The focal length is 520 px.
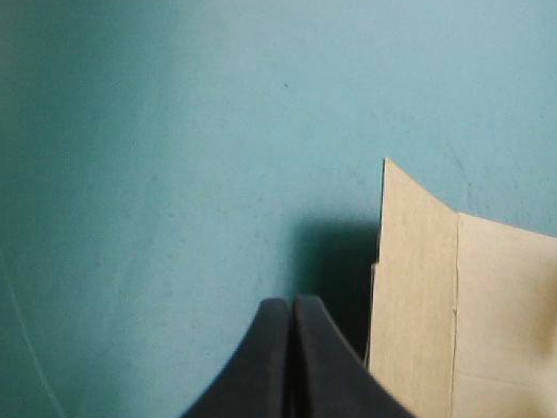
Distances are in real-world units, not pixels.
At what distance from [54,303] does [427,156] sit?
0.260 m

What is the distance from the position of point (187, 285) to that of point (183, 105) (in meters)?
0.108

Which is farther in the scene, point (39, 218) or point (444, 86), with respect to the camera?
point (444, 86)

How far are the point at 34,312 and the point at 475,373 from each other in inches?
9.74

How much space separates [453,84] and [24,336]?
1.119ft

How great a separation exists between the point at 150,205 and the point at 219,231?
4.1 centimetres

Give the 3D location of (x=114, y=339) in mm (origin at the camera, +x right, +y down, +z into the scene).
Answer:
(-81, 64, 262)

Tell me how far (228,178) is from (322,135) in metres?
0.076

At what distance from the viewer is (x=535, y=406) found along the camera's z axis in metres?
0.330

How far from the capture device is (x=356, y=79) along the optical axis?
0.375m

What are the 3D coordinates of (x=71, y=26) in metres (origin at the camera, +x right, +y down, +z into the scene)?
(-0.118, -0.105, 0.303)

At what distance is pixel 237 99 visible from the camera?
33.2 centimetres

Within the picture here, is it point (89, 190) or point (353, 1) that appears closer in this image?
point (89, 190)

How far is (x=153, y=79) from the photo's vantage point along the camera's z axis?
12.32 inches

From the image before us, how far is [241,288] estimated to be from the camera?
0.968 ft

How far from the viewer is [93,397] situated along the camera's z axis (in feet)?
0.825

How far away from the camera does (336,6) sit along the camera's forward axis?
1.276ft

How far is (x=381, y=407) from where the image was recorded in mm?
75

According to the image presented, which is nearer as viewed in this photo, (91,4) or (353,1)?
(91,4)

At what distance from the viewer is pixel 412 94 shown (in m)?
0.392

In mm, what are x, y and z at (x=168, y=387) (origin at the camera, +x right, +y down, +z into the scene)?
(-55, 89, 265)
